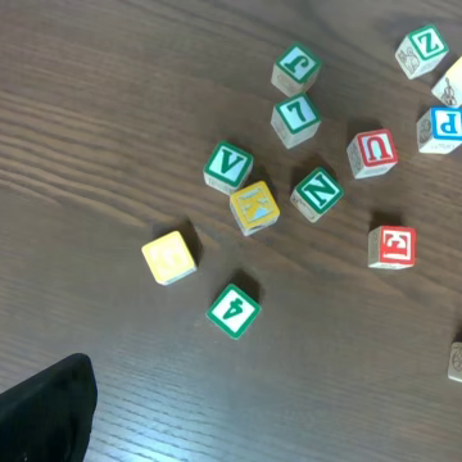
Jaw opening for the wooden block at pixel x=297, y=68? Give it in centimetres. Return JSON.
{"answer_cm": 3.4}
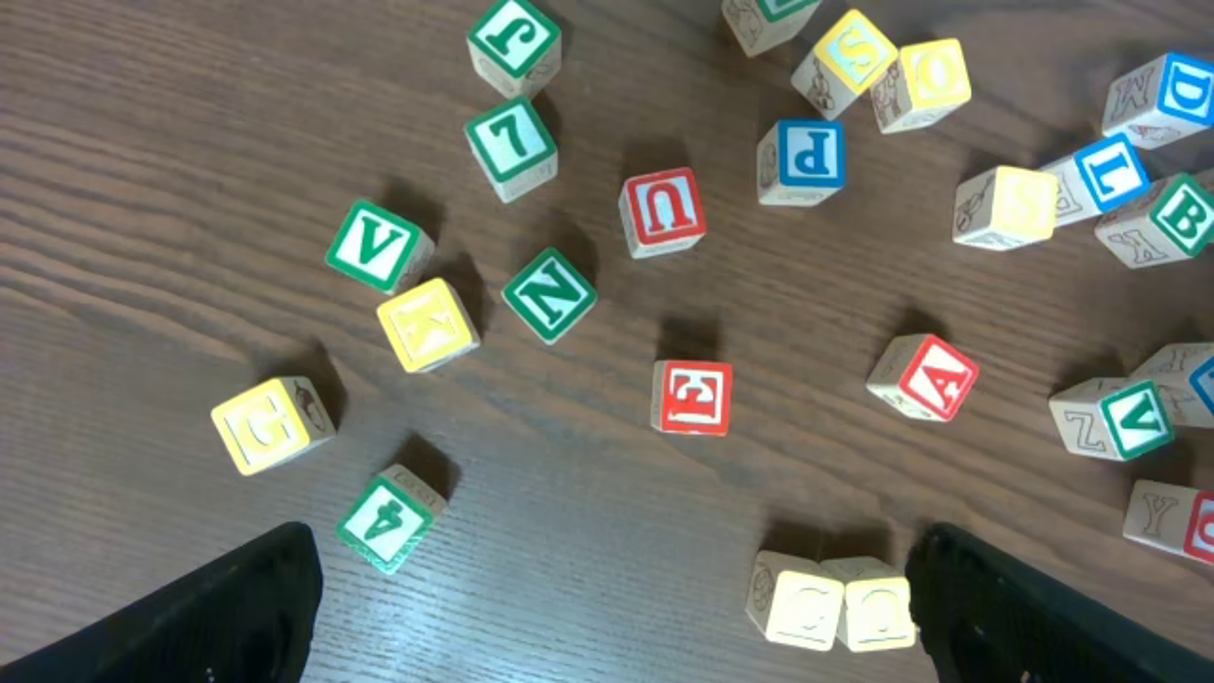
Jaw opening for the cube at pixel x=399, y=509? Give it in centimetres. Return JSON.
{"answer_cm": 3.7}
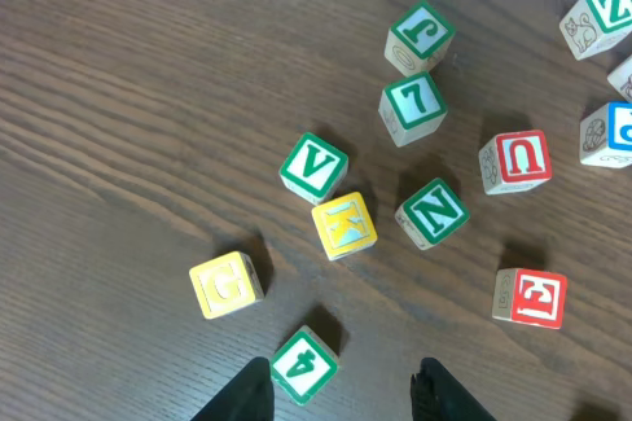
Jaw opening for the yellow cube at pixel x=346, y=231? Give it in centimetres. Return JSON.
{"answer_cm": 3.0}
